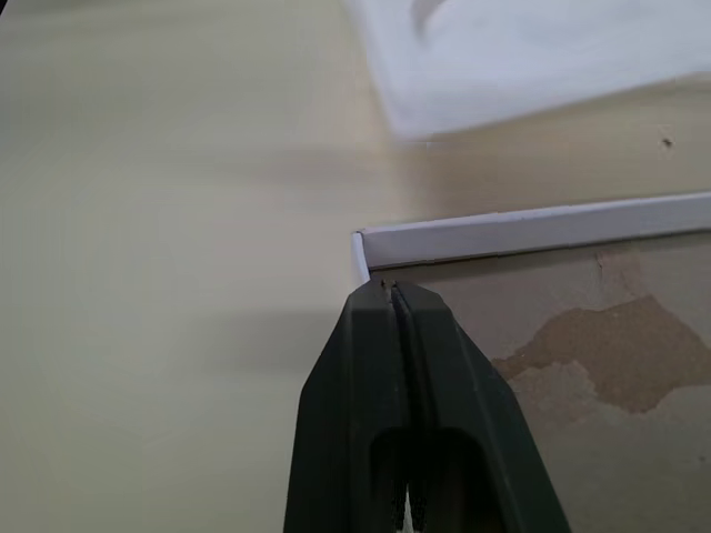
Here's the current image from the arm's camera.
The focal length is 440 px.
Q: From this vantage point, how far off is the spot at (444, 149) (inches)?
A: 7.3 in
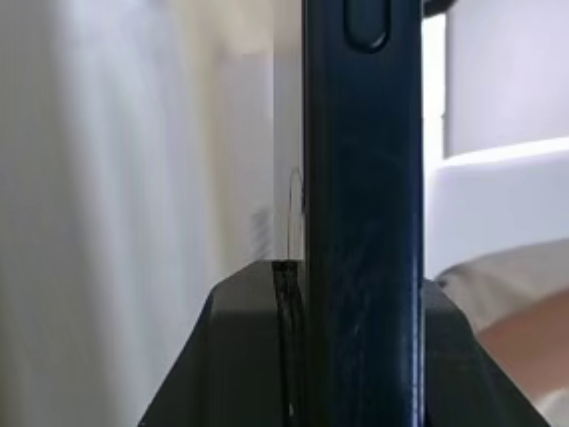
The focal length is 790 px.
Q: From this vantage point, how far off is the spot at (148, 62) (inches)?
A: 11.2 in
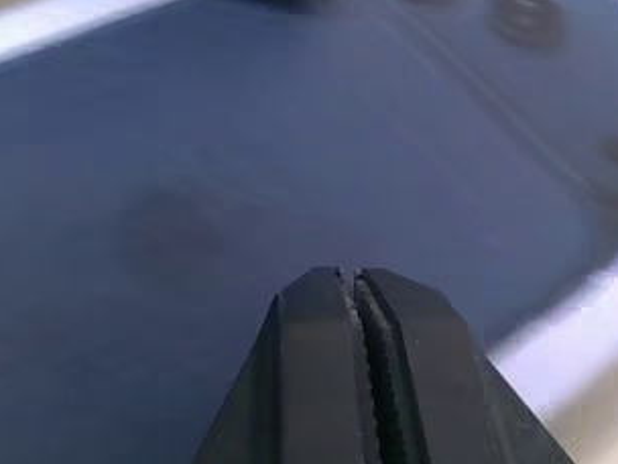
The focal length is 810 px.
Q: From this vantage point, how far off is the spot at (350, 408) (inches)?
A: 2.6 in
